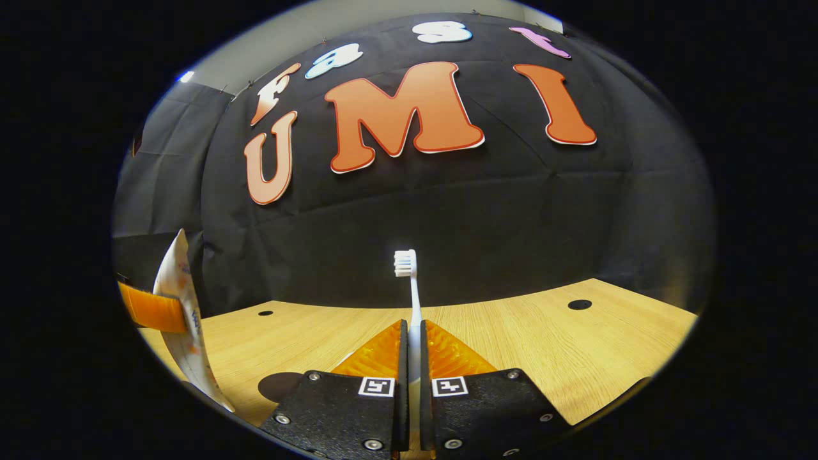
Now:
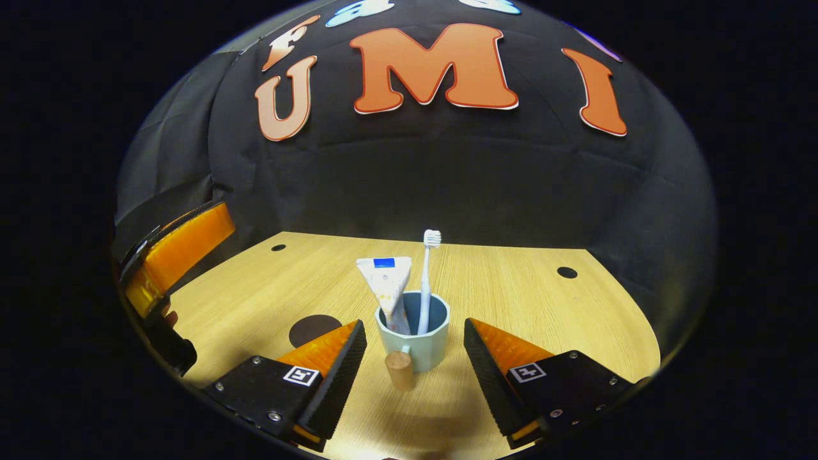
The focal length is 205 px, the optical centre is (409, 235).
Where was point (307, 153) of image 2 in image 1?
[291, 218]
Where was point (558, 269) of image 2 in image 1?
[569, 304]
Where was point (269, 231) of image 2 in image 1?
[259, 298]
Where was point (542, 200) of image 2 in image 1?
[535, 235]
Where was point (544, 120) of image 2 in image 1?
[514, 150]
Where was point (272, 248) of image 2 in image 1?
[259, 313]
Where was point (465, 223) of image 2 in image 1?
[458, 280]
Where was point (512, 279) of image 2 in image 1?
[518, 326]
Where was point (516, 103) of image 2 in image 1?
[482, 138]
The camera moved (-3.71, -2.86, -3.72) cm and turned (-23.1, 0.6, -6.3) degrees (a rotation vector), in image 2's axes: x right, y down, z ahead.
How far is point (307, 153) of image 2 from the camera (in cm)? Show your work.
Match in image 1: (291, 218)
Lens distortion: too large to triangulate
Depth by eye ~ 46.8 cm
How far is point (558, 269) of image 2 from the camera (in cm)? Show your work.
Match in image 1: (569, 304)
Lens distortion: too large to triangulate
Depth by eye ~ 34.5 cm
